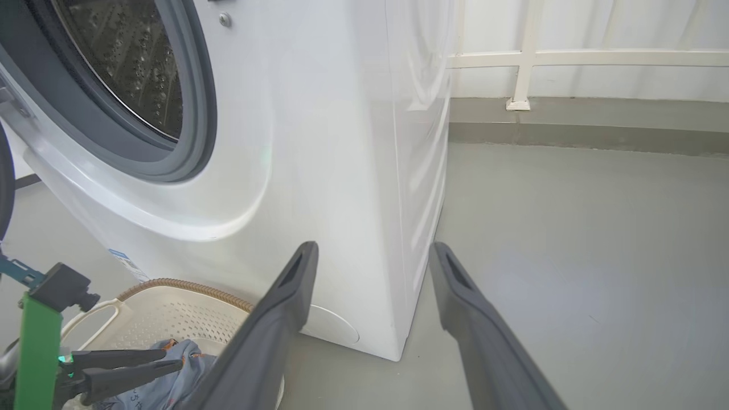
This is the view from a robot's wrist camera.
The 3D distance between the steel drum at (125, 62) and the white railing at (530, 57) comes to 93.7 cm.
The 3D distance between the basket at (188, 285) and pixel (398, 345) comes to 30.4 cm.
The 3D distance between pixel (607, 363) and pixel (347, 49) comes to 48.8 cm.
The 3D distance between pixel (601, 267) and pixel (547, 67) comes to 68.5 cm.
